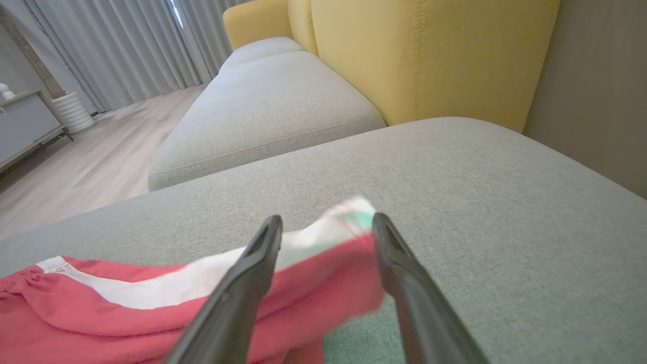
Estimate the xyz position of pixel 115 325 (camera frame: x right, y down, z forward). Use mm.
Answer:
(-134, 79, 154)

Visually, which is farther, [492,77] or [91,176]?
[91,176]

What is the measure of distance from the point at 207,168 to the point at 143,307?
0.40m

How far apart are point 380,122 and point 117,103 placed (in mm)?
3855

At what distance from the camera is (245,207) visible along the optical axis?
0.28 meters

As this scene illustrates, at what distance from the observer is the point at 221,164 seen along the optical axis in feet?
1.70

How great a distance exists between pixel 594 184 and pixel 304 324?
299 millimetres

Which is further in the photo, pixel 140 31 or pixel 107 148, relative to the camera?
pixel 140 31

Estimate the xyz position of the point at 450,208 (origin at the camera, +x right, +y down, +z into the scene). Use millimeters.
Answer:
(114, 5, 224)

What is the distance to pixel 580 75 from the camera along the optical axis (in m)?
0.43

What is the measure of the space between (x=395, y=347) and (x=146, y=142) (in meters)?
2.15

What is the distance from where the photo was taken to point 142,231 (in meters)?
0.27

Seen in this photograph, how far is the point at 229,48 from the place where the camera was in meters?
2.99

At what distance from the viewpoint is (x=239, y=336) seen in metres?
0.07

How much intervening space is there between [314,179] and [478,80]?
0.41 metres

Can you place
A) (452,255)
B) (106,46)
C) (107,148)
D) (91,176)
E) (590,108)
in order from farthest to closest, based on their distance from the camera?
1. (106,46)
2. (107,148)
3. (91,176)
4. (590,108)
5. (452,255)

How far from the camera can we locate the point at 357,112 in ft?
1.80

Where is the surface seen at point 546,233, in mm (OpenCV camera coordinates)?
(174, 25, 189)

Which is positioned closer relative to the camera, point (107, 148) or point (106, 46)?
point (107, 148)

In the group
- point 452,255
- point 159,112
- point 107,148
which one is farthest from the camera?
point 159,112

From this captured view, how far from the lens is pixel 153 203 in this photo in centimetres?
32.9

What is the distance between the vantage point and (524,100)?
1.698 feet

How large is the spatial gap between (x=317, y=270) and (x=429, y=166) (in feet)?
0.69
